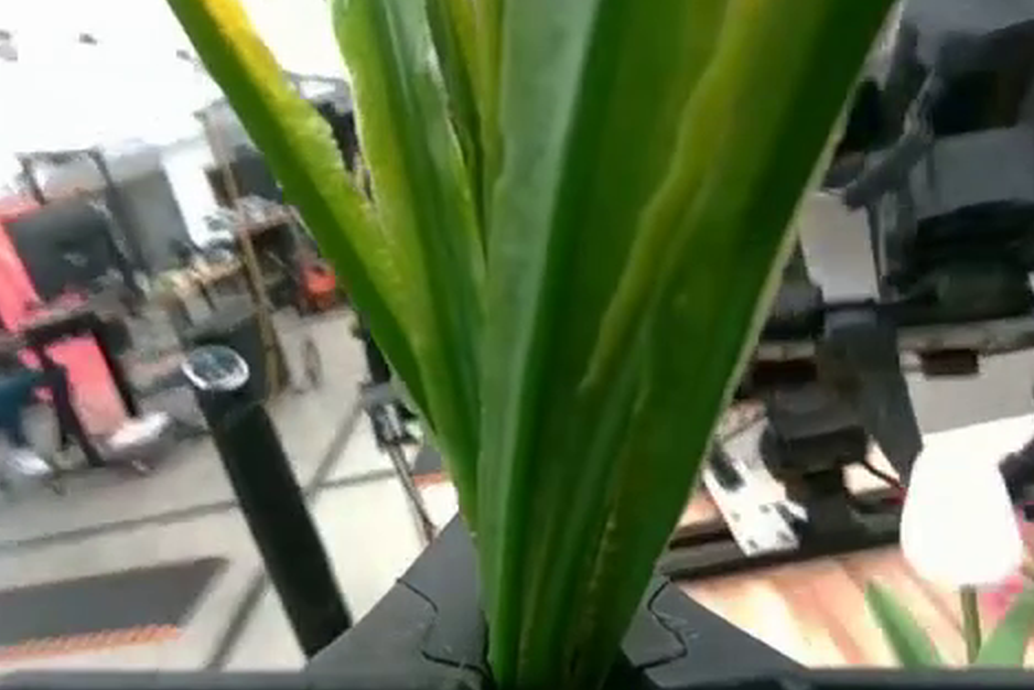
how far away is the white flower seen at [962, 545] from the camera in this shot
Depth: 9.7 in.

